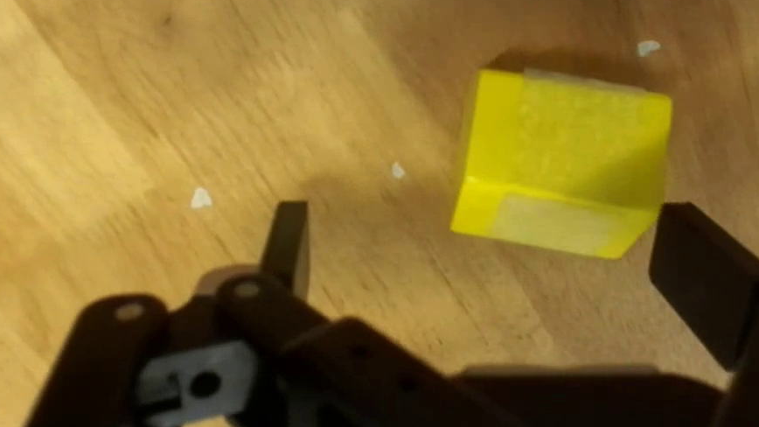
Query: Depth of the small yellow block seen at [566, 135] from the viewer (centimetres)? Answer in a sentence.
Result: The small yellow block seen at [566, 135] sits 13.1 centimetres from the camera.
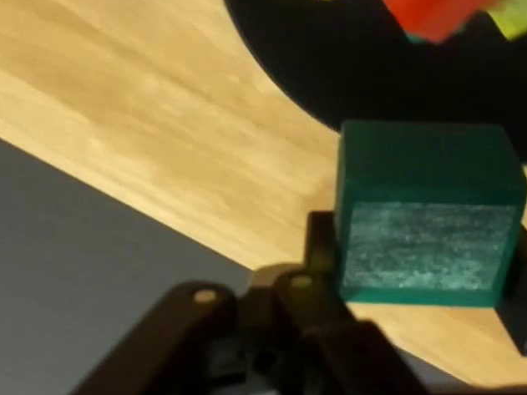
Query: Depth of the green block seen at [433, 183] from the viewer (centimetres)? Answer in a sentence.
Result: The green block seen at [433, 183] sits 13.2 centimetres from the camera.
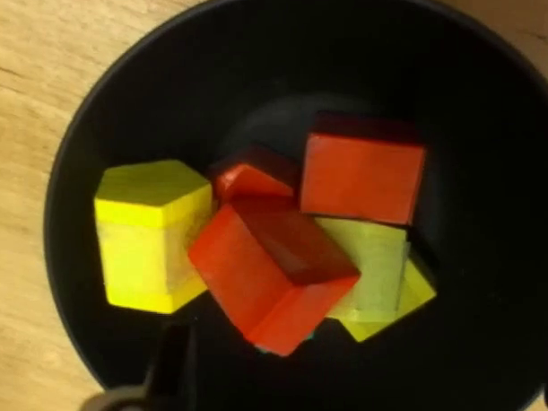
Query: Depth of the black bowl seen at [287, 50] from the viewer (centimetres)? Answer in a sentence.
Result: The black bowl seen at [287, 50] sits 21.8 centimetres from the camera.
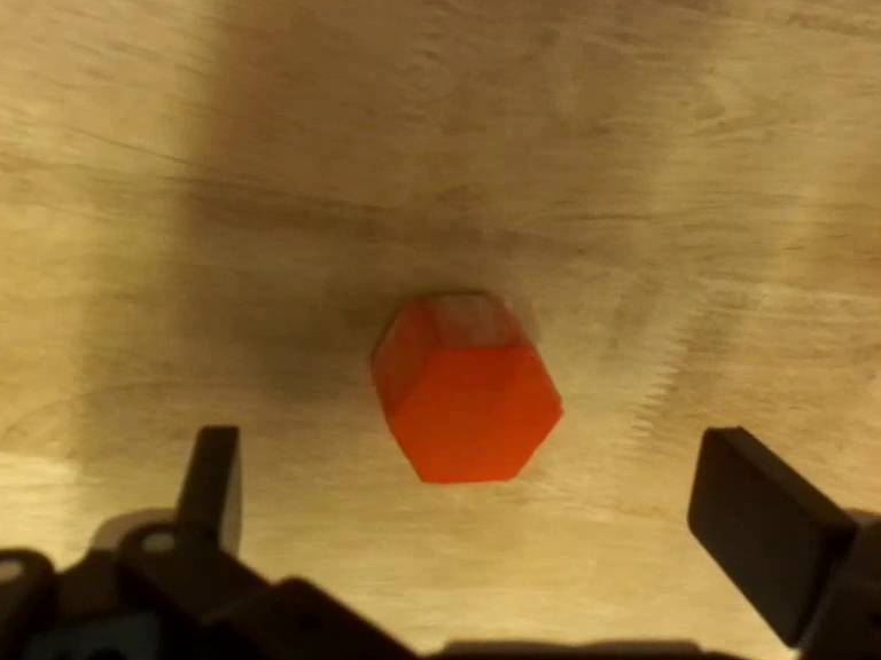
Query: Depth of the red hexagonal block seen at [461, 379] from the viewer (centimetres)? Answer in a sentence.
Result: The red hexagonal block seen at [461, 379] sits 17.5 centimetres from the camera.
